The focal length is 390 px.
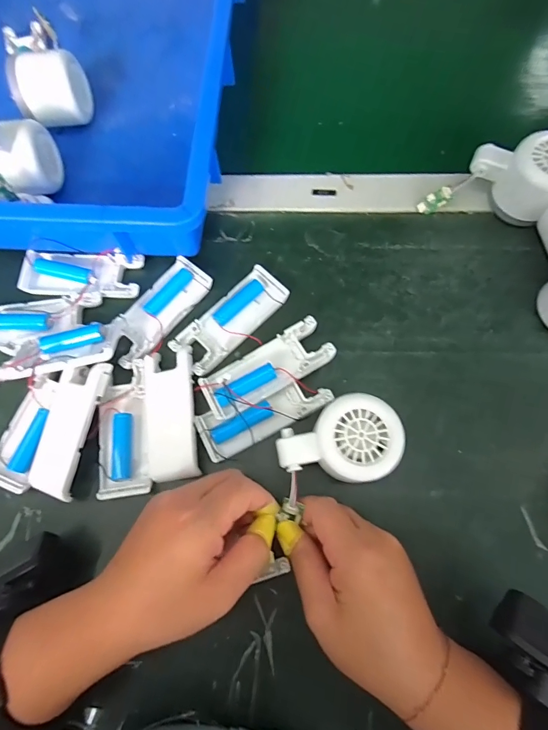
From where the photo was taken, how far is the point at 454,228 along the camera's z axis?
361 millimetres

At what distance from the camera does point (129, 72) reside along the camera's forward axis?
0.41 metres

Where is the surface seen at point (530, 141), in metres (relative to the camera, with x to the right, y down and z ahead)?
(0.211, -0.185, 0.322)

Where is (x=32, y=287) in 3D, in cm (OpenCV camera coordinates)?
(-21.4, -6.9, 34.5)

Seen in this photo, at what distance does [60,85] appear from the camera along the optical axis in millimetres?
351

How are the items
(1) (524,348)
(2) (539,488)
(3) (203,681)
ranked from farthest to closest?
(1) (524,348), (2) (539,488), (3) (203,681)

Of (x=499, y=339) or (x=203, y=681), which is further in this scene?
(x=499, y=339)

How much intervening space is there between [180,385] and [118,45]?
15.72 inches

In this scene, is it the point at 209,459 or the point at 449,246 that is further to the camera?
the point at 449,246

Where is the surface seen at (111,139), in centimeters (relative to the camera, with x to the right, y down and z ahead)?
(-16.2, -22.4, 38.8)

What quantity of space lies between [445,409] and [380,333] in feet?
0.27

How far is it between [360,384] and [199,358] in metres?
0.13

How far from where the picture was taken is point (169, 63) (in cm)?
42.1

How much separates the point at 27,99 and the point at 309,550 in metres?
0.45

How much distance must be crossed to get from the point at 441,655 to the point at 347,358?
20.5 cm

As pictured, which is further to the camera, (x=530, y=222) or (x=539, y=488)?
(x=530, y=222)

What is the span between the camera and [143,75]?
41.2cm

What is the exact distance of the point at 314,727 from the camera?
0.26 m

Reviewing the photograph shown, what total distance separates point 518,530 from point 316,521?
0.16 meters

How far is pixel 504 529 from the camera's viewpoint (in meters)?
0.29

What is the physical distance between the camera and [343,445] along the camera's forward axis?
0.26 metres

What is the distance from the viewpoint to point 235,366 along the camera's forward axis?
0.32m

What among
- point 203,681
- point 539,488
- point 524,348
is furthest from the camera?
point 524,348
